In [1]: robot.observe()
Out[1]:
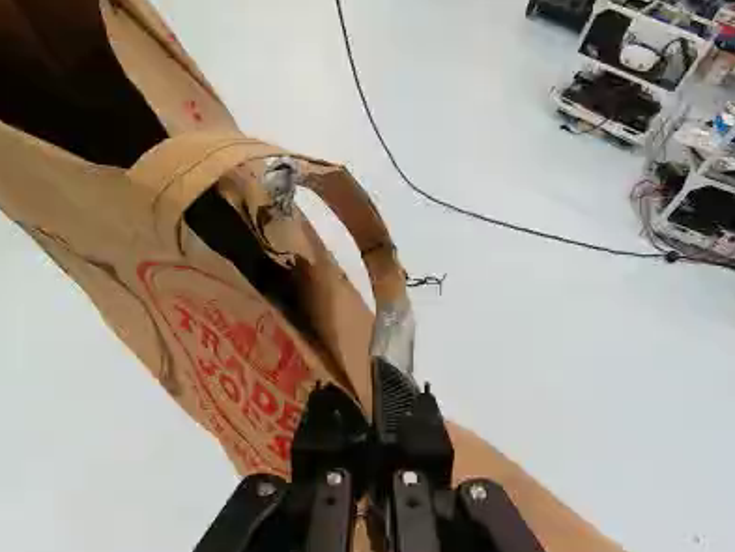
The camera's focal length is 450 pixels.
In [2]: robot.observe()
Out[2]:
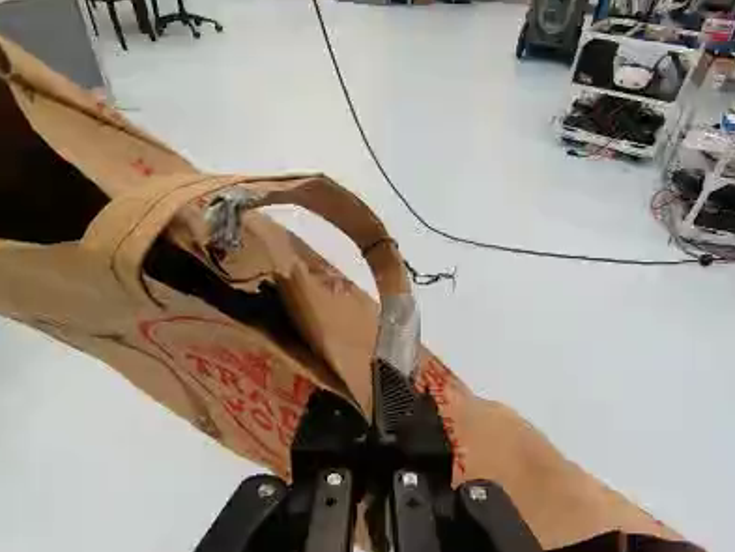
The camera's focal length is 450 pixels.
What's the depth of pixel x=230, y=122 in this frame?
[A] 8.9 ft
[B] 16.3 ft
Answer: A
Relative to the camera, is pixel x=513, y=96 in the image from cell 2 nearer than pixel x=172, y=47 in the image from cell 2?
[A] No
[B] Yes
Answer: B
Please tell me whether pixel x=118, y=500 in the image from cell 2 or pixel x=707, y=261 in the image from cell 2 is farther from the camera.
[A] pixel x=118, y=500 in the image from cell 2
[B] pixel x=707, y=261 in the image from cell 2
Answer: B
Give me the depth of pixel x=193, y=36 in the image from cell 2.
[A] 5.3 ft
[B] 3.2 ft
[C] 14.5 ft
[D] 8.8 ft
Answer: C
